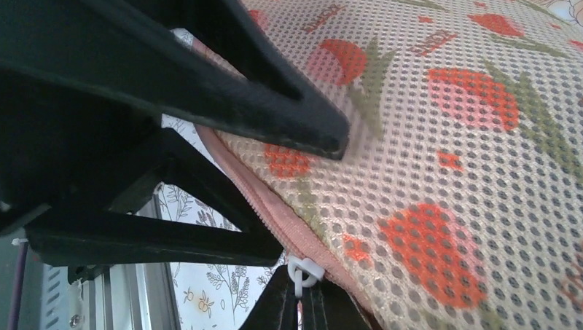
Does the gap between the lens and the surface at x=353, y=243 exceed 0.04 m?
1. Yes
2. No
1
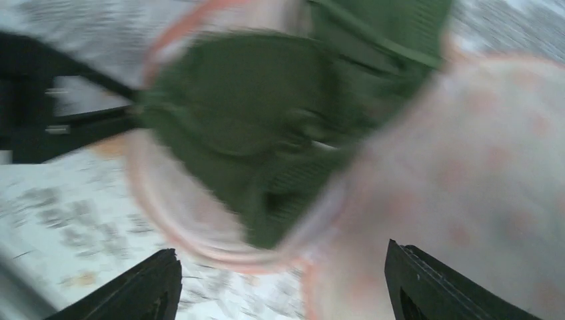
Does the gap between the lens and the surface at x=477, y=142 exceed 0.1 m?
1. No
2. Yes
2
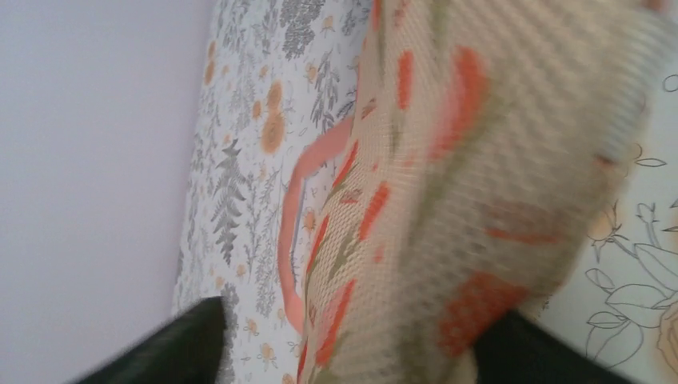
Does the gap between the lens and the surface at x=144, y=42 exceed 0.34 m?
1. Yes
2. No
1
